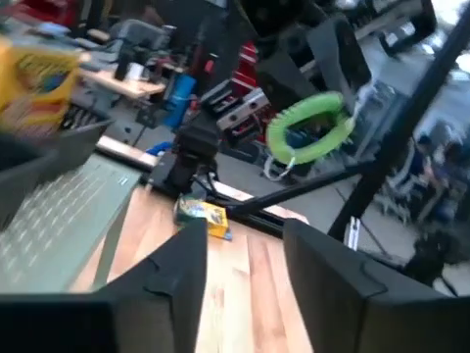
wrist cam up-down from the gripper axis to the yellow-green crayon box at column 19, row 79 ... Up by 4.6 cm.
the yellow-green crayon box at column 19, row 79 forward separation from the gripper tips along the tool axis ... 12.3 cm.
the yellow-green crayon box at column 19, row 79 side-to-side offset from the fingertips ... Left by 14.4 cm.
